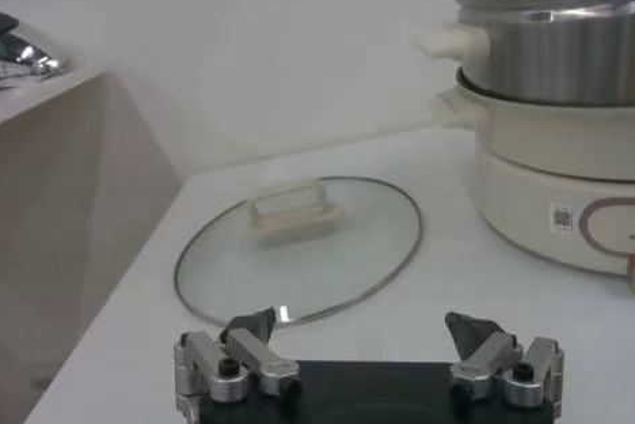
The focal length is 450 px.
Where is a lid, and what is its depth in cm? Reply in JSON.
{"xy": [307, 246], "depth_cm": 48.6}
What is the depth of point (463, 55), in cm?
33.9
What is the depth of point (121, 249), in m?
0.847
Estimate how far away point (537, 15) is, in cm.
28.3
